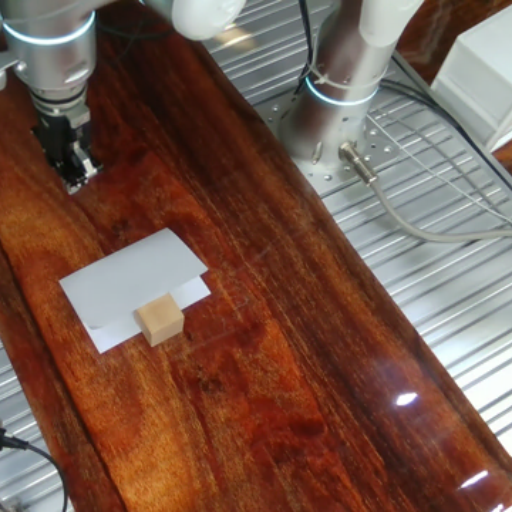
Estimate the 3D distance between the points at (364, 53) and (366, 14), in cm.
8.2
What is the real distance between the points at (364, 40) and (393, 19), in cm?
5.0
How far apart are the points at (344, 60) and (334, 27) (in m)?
0.05
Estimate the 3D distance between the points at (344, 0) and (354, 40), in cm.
6.2
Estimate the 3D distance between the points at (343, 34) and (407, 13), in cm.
9.2
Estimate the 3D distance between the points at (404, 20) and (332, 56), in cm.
11.5
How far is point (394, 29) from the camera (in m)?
0.94
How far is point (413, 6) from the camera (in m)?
0.92
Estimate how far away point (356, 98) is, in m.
1.07
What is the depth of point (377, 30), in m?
0.93
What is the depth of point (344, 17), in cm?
95.0
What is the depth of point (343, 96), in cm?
106.1
